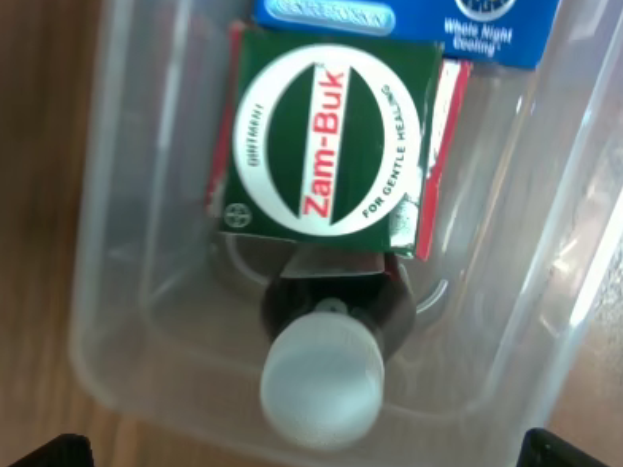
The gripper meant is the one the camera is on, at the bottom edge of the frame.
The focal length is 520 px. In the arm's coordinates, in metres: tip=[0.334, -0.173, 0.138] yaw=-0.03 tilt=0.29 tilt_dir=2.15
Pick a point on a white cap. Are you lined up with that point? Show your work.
White cap: at (323, 377)
Spot straight below the gripper: (309, 393)
Offset right in the image ≈ 0.003 m
Offset up in the image ≈ 0.003 m
Image right, in the arm's axes = (cos(yaw), sin(yaw)) = (cos(-0.03), sin(-0.03)) = (1.000, -0.030)
Image up, in the arm's axes = (-sin(yaw), cos(yaw)) = (0.030, 1.000)
Move = offset right × image right + offset up × image up = 0.003 × (1.000, -0.030) + 0.003 × (0.030, 1.000) = (0.003, 0.003) m
Goal = tip + move = (0.334, -0.173) + (0.003, 0.003) = (0.337, -0.170) m
Length of the move = √(0.003² + 0.003²) = 0.004 m
Lined up (within 0.02 m)? 0.004 < 0.02, so yes
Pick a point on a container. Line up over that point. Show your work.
Container: at (563, 124)
Spot straight below the gripper: (309, 393)
Offset right in the image ≈ 0.085 m
Offset up in the image ≈ 0.070 m
Image right, in the arm's axes = (cos(yaw), sin(yaw)) = (cos(-0.03), sin(-0.03)) = (1.000, -0.030)
Image up, in the arm's axes = (-sin(yaw), cos(yaw)) = (0.030, 1.000)
Move = offset right × image right + offset up × image up = 0.085 × (1.000, -0.030) + 0.070 × (0.030, 1.000) = (0.087, 0.067) m
Goal = tip + move = (0.334, -0.173) + (0.087, 0.067) = (0.421, -0.106) m
Length of the move = √(0.087² + 0.067²) = 0.110 m
Already lined up (within 0.02 m)? 0.110 ≥ 0.02, so no
